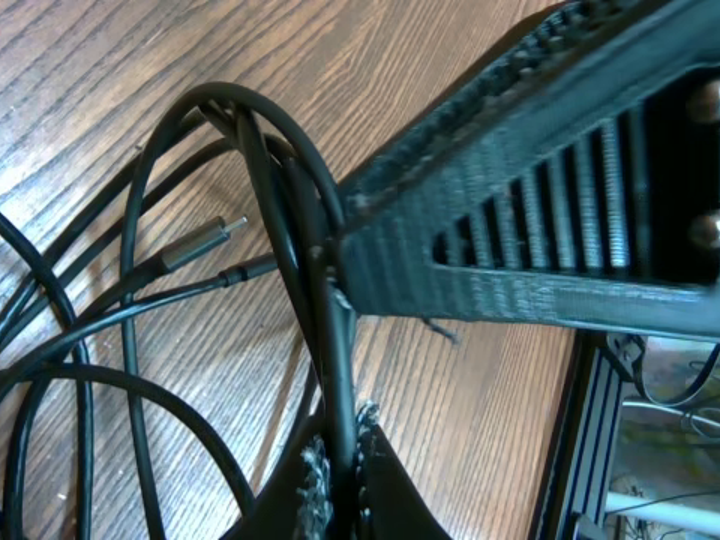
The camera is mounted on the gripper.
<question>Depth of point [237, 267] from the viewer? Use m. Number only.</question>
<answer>0.216</answer>
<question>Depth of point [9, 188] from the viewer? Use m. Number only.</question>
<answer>0.168</answer>
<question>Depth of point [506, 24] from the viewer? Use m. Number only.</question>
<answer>0.411</answer>
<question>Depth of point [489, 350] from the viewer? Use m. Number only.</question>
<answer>0.338</answer>
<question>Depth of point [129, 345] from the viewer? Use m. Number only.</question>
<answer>0.185</answer>
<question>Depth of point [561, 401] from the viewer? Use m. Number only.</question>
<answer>0.393</answer>
